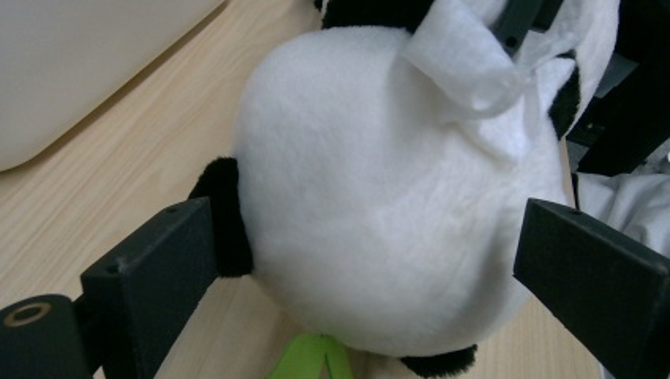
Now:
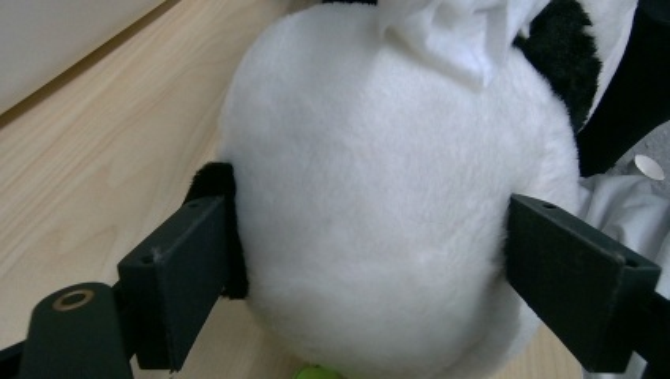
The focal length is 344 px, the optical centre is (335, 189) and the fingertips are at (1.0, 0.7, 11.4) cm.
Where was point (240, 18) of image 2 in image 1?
[269, 33]
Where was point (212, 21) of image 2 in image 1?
[243, 37]
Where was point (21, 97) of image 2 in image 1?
[76, 120]
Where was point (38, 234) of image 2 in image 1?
[103, 234]
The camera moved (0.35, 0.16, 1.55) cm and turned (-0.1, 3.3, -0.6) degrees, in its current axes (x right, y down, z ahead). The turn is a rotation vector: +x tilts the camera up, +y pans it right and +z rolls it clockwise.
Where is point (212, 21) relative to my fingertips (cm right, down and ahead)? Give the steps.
Match in image 1: (243, 37)
Lens distortion: small
Without the rotation = (243, 37) rotated by (0.1, -3.3, 0.6) degrees = (223, 33)
Disparity in y = 33 - 21 = 12 px
Pixels from centre = 33 - 189 = -156 px
Depth = (focal length * move down - pixels from centre * move ahead) / disparity = (344 * 0.16 - (-156) * 1.55) / 12 = (55.04 - (-241.8)) / 12 = 296.84 / 12 = 24.7 cm
Right of the camera ~ -8.9 cm
Down from the camera ~ -12.3 cm
From the fingertips = (right, down, depth) - fingertips = (-8.9, -12.3, 24.7) - (1.0, 0.7, 11.4) = (-9.9, -13.0, 13.3) cm
Between the fingers? no
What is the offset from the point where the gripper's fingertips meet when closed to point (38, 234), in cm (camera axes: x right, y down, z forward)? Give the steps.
Match in image 1: (103, 234)
Lens distortion: small
Without the rotation = (103, 234) rotated by (0.1, -3.3, 0.6) degrees = (73, 233)
Disparity in x = 73 - 38 = 35 px
Pixels from centre = 73 - 335 = -262 px
Depth = (focal length * move right - pixels from centre * move ahead) / disparity = (344 * 0.35 - (-262) * 1.55) / 35 = (120.4 - (-406.1)) / 35 = 526.5 / 35 = 15.0 cm
Right of the camera ~ -13.1 cm
Down from the camera ~ 2.0 cm
From the fingertips = (right, down, depth) - fingertips = (-13.1, 2.0, 15.0) - (1.0, 0.7, 11.4) = (-14.1, 1.3, 3.6) cm
Between the fingers? no
